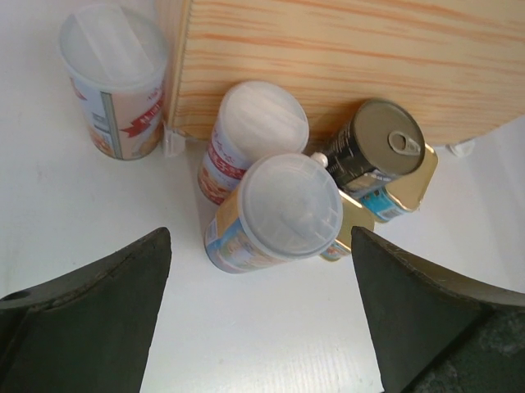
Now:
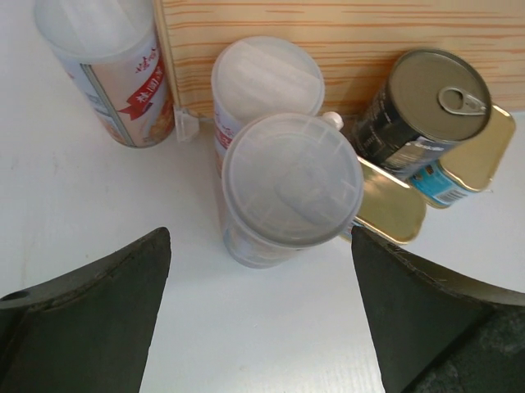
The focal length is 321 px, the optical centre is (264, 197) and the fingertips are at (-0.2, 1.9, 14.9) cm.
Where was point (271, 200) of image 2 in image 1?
[276, 221]
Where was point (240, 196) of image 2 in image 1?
[255, 217]
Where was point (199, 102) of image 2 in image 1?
[190, 125]
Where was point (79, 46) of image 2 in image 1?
[105, 77]
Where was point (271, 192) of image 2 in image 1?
[276, 215]
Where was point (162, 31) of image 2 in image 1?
[176, 69]
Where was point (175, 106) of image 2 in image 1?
[167, 126]
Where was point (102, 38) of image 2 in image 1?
[124, 71]
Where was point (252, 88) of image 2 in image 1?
[253, 126]
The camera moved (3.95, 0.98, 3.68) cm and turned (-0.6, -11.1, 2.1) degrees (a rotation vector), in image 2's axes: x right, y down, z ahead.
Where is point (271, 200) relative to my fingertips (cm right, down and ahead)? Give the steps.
In image 1: (276, 221)
Lens distortion: small
Corrected for the turn = (276, 221) rotated by (0.6, 11.1, -2.1) degrees = (340, 217)
Disparity in x = 340 - 271 = 69 px
Pixels from centre = 340 - 264 = 76 px
Depth = (focal length * move right - pixels from centre * move ahead) / disparity = (321 * 3.95 - 76 * 3.68) / 69 = (1267.95 - 279.68) / 69 = 988.27 / 69 = 14.3 cm
Right of the camera = (x - centre x) * depth / focal length = (271 - 264) * 14.3 / 321 = 0.3 cm
Down from the camera = (y - centre y) * depth / focal length = (200 - 197) * 14.3 / 321 = 0.1 cm
Offset = (right, down, depth) - fingertips = (0.3, 0.1, 14.3) - (-0.2, 1.9, 14.9) = (0.5, -1.8, -0.6) cm
Between the fingers? maybe
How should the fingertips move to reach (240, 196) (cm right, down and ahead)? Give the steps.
In image 1: (255, 217)
Lens distortion: small
Corrected for the turn = (255, 217) rotated by (0.6, 11.1, -2.1) degrees = (318, 213)
Disparity in x = 318 - 240 = 78 px
Pixels from centre = 318 - 264 = 54 px
Depth = (focal length * move right - pixels from centre * move ahead) / disparity = (321 * 3.95 - 54 * 3.68) / 78 = (1267.95 - 198.72) / 78 = 1069.23 / 78 = 13.7 cm
Right of the camera = (x - centre x) * depth / focal length = (240 - 264) * 13.7 / 321 = -1.0 cm
Down from the camera = (y - centre y) * depth / focal length = (196 - 197) * 13.7 / 321 = 0.0 cm
Offset = (right, down, depth) - fingertips = (-1.0, 0.0, 13.7) - (-0.2, 1.9, 14.9) = (-0.8, -1.9, -1.2) cm
Between the fingers? no
